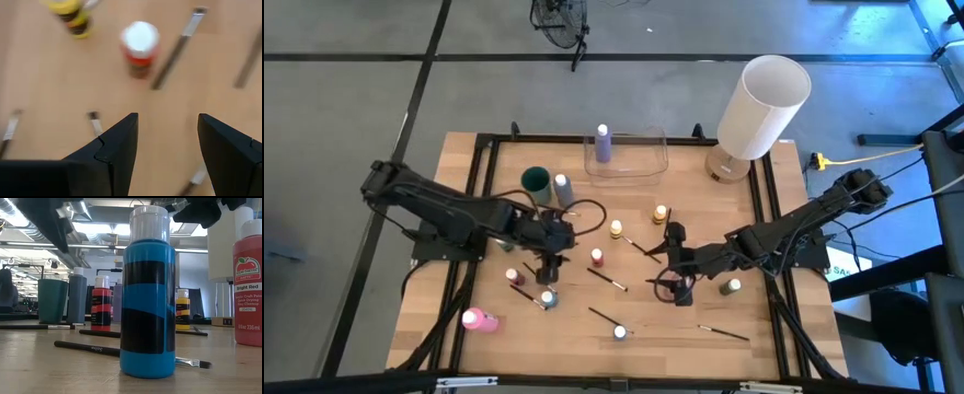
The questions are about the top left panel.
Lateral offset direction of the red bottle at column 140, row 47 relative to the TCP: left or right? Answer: The red bottle at column 140, row 47? left.
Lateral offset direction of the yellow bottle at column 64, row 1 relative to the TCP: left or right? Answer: The yellow bottle at column 64, row 1? left.
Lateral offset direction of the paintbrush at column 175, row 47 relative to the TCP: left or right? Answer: The paintbrush at column 175, row 47? right.
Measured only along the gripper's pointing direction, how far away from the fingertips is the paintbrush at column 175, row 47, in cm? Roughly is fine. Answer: Close to 18 centimetres.
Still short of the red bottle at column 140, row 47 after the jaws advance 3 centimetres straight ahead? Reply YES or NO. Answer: YES.
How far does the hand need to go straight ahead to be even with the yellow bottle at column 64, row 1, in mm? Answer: 108 millimetres.
